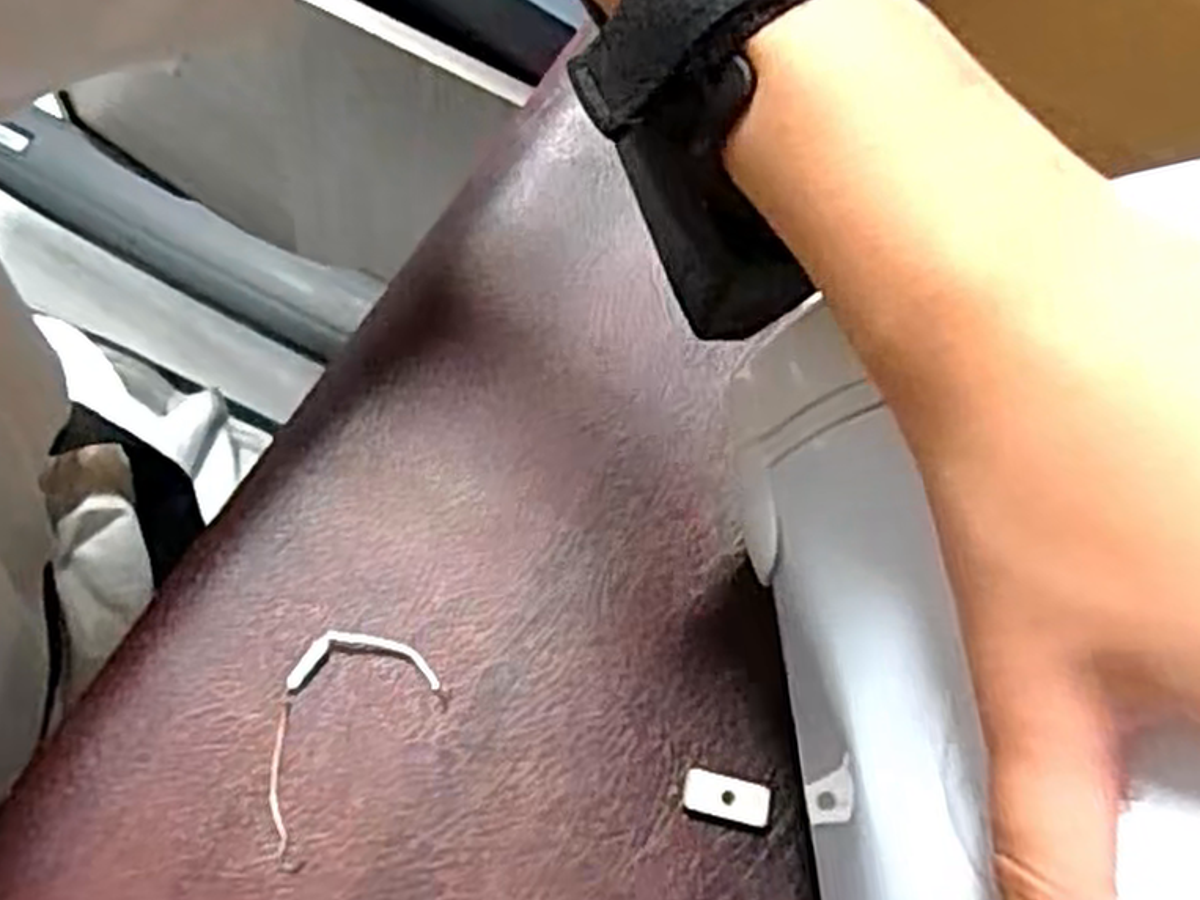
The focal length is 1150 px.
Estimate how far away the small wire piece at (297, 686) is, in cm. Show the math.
Opposite edges: (440, 676), (275, 860)
Real size ≈ 7.8 cm
Size in the image = √((440 − 275)² + (860 − 676)²) = 247 px
Distance = focal length × real size / size in the image = 1150 × 7.8 / 247 = 36.3 cm
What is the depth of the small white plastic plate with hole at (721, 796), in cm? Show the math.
Opposite edges: (681, 789), (771, 811)
Real size ≈ 2.9 cm
Size in the image = √((771 − 681)² + (811 − 789)²) = 93 px
Distance = focal length × real size / size in the image = 1150 × 2.9 / 93 = 35.9 cm
